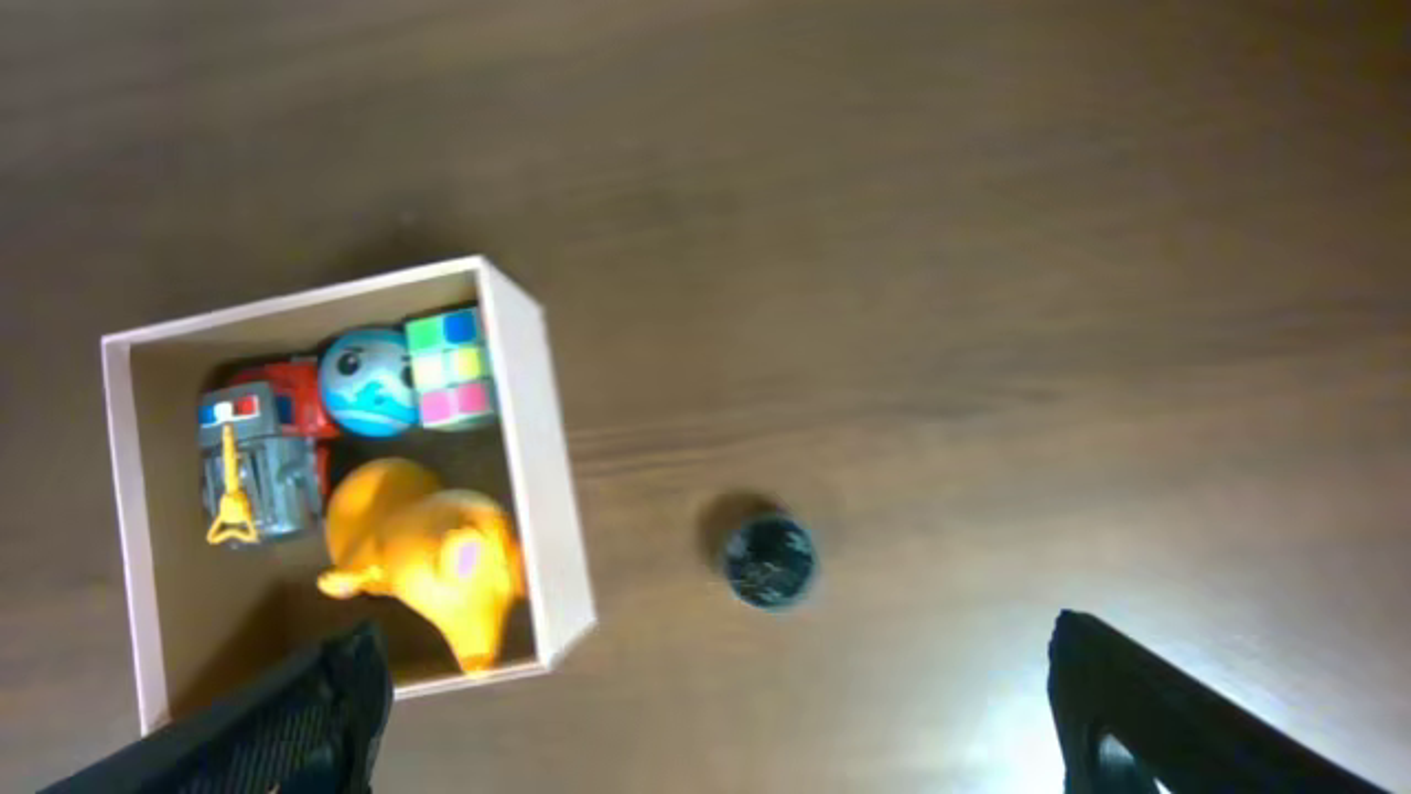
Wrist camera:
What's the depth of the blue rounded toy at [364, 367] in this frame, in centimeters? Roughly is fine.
Approx. 37 centimeters

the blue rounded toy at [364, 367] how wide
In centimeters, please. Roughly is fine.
Approx. 5 centimeters

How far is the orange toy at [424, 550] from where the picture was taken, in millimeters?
Approx. 310 millimeters

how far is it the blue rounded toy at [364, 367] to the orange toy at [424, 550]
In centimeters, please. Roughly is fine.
Approx. 11 centimeters

